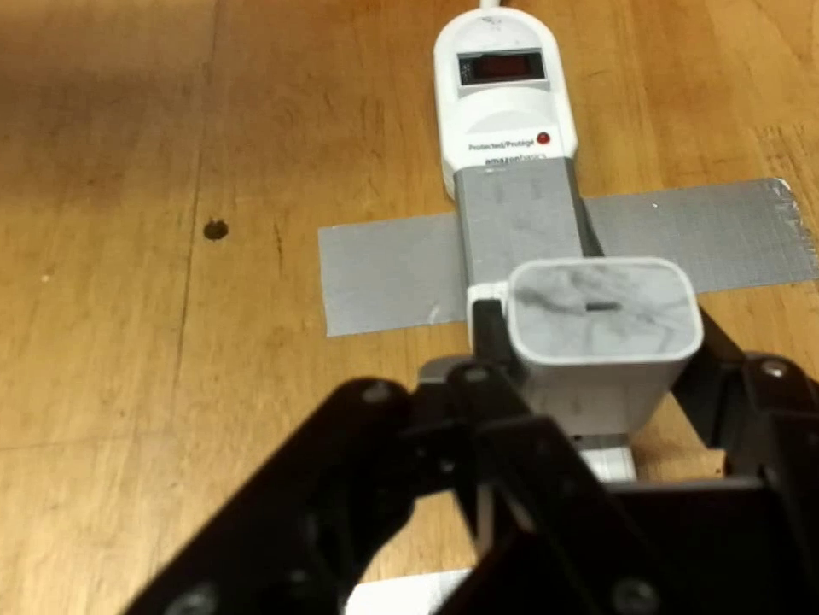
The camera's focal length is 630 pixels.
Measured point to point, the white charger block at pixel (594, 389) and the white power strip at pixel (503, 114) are 5.0 inches apart.
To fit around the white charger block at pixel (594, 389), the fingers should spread 1.6 inches.
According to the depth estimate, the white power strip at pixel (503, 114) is 9.1 inches from the camera.
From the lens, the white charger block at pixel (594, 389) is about 5.8 inches away.
